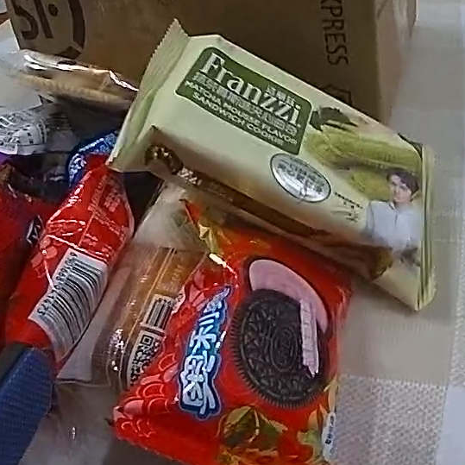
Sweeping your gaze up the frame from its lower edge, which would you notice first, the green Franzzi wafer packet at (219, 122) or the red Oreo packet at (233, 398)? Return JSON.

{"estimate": "the red Oreo packet"}

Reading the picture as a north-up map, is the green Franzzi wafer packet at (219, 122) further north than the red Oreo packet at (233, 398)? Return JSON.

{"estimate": "yes"}

